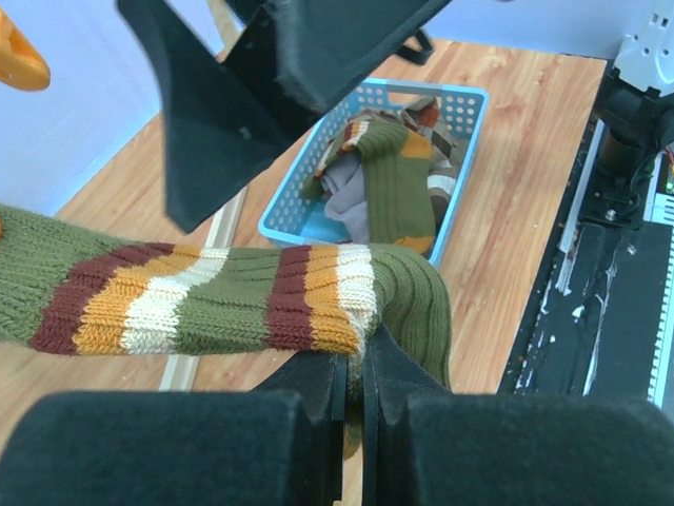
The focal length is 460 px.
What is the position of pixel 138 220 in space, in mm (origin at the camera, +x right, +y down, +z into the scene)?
(-296, -48, 694)

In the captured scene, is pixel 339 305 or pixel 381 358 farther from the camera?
pixel 339 305

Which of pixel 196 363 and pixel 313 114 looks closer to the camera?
pixel 313 114

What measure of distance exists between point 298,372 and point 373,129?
1.624 feet

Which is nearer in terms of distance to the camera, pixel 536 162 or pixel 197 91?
pixel 197 91

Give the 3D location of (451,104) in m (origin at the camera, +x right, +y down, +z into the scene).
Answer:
(0.154, -0.198, 0.603)

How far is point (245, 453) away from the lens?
32 millimetres

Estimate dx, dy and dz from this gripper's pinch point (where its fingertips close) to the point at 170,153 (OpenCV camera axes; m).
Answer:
(-0.072, -0.059, 0.032)

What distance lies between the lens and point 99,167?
0.793m

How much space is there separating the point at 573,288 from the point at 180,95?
46.4 centimetres

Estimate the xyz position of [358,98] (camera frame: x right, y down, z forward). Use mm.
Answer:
(32, -225, 664)

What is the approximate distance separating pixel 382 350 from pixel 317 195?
0.506 metres

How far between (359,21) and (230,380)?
1.535 ft

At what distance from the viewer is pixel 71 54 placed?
0.709 meters

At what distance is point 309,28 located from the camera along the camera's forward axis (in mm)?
107

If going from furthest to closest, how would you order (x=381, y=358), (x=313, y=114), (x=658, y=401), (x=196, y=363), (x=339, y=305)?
1. (x=196, y=363)
2. (x=658, y=401)
3. (x=313, y=114)
4. (x=339, y=305)
5. (x=381, y=358)

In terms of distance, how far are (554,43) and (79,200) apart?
0.859 metres

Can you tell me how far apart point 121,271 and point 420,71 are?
0.757m

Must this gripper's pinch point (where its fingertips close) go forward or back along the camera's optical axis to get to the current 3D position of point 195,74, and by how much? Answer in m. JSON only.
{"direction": "forward", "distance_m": 0.052}

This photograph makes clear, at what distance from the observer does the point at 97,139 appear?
30.84 inches

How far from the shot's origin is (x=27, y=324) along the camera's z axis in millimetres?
103

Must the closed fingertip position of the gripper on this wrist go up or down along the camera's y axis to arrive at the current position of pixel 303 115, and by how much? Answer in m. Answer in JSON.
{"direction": "up", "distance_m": 0.085}

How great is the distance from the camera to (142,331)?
10.6 centimetres

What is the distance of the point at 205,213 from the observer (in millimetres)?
181

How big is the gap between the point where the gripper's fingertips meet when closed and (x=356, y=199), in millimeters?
412

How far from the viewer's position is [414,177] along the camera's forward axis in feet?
1.775

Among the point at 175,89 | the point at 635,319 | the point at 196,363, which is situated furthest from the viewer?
the point at 196,363
